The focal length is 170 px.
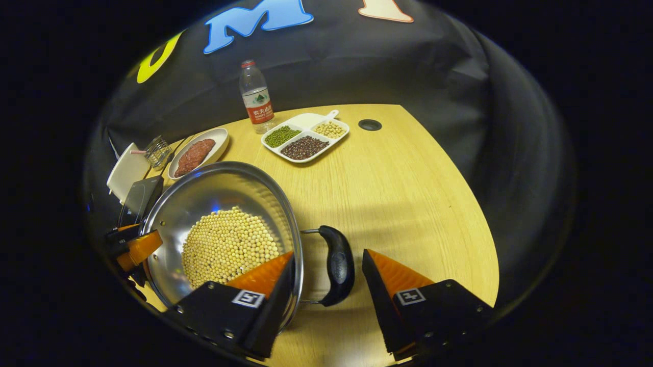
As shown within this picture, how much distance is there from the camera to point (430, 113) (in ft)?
1.306

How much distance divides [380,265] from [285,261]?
0.076 meters

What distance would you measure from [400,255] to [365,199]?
9.4 cm

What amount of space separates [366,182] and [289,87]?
0.381 meters

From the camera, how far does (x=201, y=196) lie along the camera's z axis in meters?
0.195

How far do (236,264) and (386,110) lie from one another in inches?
20.06

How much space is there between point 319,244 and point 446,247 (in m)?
0.159

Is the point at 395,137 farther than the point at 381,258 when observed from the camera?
Yes

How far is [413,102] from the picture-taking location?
39.4 cm

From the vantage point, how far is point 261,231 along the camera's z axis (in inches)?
7.19

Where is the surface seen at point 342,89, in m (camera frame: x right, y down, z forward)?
(0.042, -0.316, 0.390)

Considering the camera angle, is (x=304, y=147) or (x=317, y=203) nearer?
(x=317, y=203)

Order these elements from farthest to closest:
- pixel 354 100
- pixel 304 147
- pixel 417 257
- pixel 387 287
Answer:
pixel 354 100 > pixel 304 147 > pixel 417 257 > pixel 387 287

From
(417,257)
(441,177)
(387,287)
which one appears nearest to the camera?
(387,287)

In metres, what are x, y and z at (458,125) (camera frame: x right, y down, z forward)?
(0.438, -0.234, 0.375)

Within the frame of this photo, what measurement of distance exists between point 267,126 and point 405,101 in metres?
0.414

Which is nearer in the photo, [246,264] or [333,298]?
[333,298]

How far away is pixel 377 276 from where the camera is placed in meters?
0.096

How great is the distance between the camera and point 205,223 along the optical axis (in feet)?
0.635

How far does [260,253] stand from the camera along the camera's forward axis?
0.165 meters

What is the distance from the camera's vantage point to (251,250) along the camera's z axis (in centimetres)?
16.8

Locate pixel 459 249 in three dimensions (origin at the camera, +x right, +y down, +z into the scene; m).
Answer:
(0.169, 0.090, 0.144)

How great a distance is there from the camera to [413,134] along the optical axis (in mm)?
307
